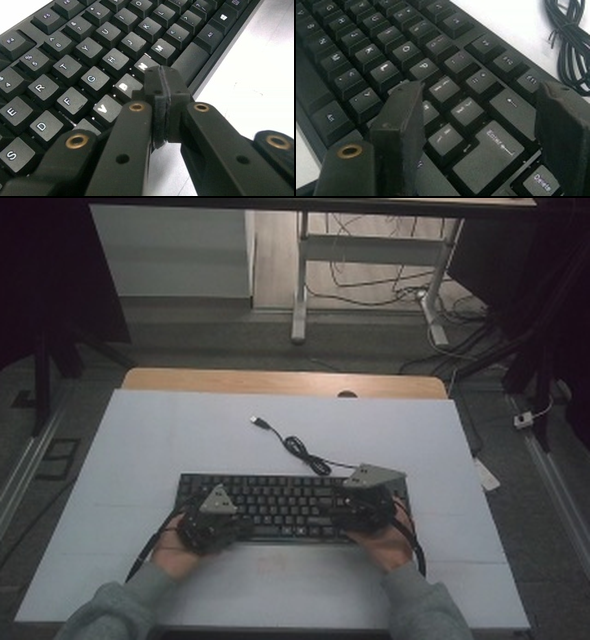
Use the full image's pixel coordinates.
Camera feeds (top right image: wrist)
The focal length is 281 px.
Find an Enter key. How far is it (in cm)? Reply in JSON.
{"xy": [489, 149], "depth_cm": 13.7}
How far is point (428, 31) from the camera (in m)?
0.18
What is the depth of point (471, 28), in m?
0.19
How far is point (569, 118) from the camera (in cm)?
7.7
